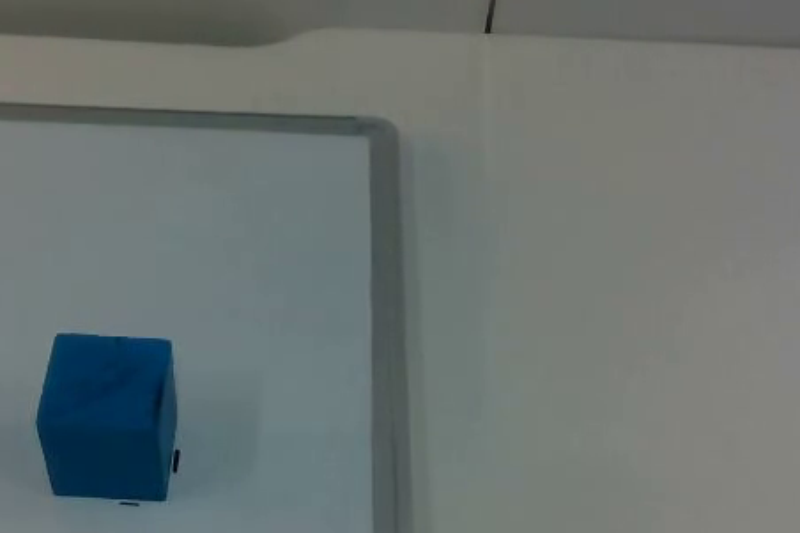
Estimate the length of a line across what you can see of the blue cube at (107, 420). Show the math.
Actual size ~ 6.8 cm
Opposite edges: (107, 337), (107, 498)
Size in the image = 498 - 337 = 161 px
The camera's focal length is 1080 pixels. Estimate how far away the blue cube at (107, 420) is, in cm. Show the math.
Distance = focal length * actual size / size in the image = 1080 * 6.8 / 161 = 45.6 cm
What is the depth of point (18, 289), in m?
0.546
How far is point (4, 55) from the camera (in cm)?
68.5
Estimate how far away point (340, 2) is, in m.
0.706
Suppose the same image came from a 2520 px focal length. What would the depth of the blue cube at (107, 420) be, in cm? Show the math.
Distance = focal length * actual size / size in the image = 2520 * 6.8 / 161 = 106.4 cm
